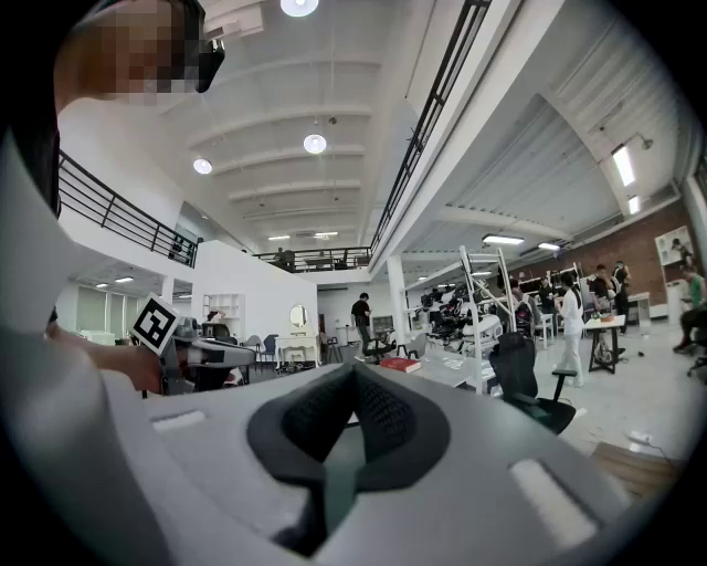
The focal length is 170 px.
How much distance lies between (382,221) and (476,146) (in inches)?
138.10

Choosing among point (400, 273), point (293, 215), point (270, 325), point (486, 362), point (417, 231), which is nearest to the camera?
point (486, 362)

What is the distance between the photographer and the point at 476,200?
2065 millimetres

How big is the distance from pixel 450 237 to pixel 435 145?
2461 millimetres

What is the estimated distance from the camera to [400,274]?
3.517 metres

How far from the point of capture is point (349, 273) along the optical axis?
19.491 ft

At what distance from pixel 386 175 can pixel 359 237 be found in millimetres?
4201

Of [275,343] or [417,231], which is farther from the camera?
[275,343]

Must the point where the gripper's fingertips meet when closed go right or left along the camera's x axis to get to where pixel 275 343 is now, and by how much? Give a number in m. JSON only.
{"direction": "left", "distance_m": 1.865}

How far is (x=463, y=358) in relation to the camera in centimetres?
208.2

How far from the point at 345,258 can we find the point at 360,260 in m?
0.603

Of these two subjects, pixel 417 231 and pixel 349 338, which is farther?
pixel 349 338

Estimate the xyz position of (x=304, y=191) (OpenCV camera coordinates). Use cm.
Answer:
(-206.0, -375.7, 627.0)

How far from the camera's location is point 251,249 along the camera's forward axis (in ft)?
25.655

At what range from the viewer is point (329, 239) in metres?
9.155

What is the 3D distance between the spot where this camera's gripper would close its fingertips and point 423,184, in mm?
2315

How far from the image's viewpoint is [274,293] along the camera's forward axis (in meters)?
4.208

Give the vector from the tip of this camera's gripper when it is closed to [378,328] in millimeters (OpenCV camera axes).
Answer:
(977, 1807, 6377)

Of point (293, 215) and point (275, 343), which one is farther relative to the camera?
point (293, 215)

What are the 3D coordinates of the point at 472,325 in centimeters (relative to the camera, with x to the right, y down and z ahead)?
(121.4, 44.4, 147.8)

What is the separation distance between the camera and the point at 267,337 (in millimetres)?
3866

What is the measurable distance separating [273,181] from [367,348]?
22.383ft

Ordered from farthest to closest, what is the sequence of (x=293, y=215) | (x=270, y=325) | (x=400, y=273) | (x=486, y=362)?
(x=293, y=215) → (x=270, y=325) → (x=400, y=273) → (x=486, y=362)

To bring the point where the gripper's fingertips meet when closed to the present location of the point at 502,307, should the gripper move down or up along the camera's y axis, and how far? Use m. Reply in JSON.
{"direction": "down", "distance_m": 0.214}

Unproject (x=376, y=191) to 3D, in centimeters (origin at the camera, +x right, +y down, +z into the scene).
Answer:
(68.8, -282.5, 480.2)

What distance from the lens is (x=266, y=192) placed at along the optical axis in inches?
231.07

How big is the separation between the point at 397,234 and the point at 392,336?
4.216m
